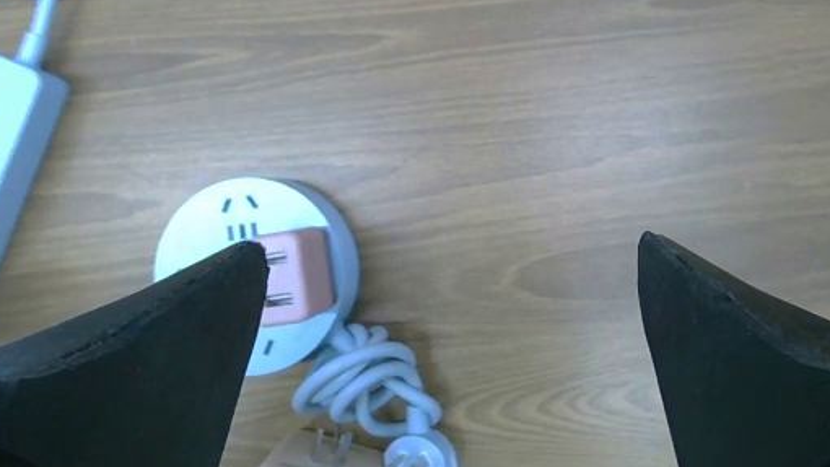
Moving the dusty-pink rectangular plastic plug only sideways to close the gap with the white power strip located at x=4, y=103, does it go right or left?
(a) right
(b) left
(b) left
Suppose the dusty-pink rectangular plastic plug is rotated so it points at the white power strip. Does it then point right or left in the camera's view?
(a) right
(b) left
(b) left
